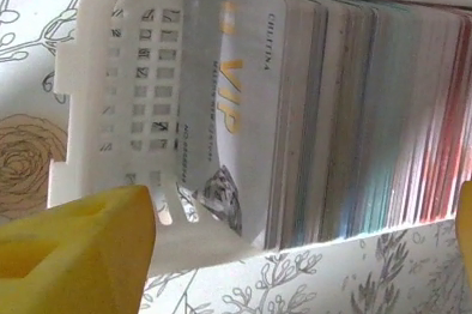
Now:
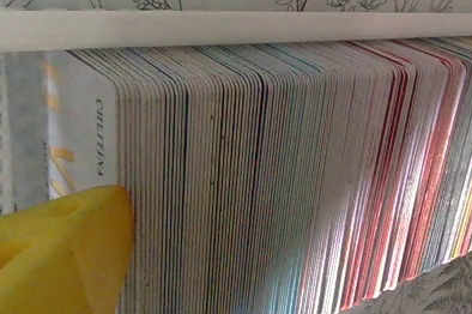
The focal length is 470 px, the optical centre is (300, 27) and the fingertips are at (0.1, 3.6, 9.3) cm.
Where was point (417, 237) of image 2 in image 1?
out of view
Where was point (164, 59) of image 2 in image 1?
out of view
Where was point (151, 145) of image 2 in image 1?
[303, 46]
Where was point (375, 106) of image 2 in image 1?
[448, 44]
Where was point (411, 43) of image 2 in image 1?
out of view
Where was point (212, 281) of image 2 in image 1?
[332, 160]
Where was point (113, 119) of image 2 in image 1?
[282, 25]
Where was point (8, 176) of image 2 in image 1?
[175, 99]
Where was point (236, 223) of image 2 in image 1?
[351, 117]
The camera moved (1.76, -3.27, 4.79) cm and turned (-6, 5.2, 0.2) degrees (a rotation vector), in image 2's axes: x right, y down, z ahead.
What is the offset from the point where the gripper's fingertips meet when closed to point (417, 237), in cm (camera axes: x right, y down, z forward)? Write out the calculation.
Match in image 1: out of view, so can't triangulate
Depth by eye ≈ 15.8 cm
Right of the camera ≈ 4.0 cm
Down from the camera ≈ 7.2 cm
From the fingertips = (right, down, depth) - fingertips = (4.0, 7.2, 15.8) - (0.1, 3.6, 9.3) = (3.9, 3.6, 6.5) cm
Would closing now pinch that exact spot? no
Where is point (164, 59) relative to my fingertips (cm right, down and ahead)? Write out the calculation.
Match in image 1: out of view, so can't triangulate
Depth by eye ≈ 10.2 cm
Right of the camera = (x - centre x) * depth / focal length = (164 - 300) * 10.2 / 470 = -3.0 cm
Down from the camera = (y - centre y) * depth / focal length = (59 - 27) * 10.2 / 470 = 0.7 cm
From the fingertips = (right, down, depth) - fingertips = (-3.0, 0.7, 10.2) - (0.1, 3.6, 9.3) = (-3.1, -2.9, 0.9) cm
Would closing now pinch that exact spot? no
